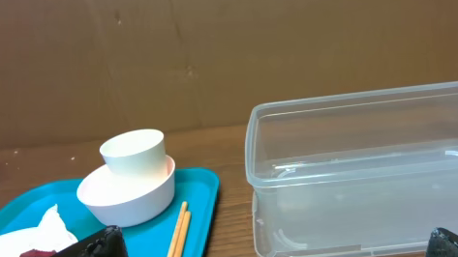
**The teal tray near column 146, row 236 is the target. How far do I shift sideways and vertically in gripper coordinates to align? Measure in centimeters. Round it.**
15 centimeters left and 20 centimeters down

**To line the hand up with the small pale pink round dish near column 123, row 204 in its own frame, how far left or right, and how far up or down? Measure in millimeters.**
173 millimeters left and 154 millimeters down

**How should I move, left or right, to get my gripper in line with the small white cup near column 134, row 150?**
left

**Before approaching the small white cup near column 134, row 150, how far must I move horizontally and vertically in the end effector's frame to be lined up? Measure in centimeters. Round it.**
18 centimeters left and 12 centimeters down

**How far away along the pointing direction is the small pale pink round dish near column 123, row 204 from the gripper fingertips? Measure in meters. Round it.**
0.21 meters

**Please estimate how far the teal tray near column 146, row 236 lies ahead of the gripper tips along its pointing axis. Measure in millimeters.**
211 millimeters

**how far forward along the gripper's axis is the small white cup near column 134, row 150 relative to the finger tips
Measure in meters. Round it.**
0.28 meters

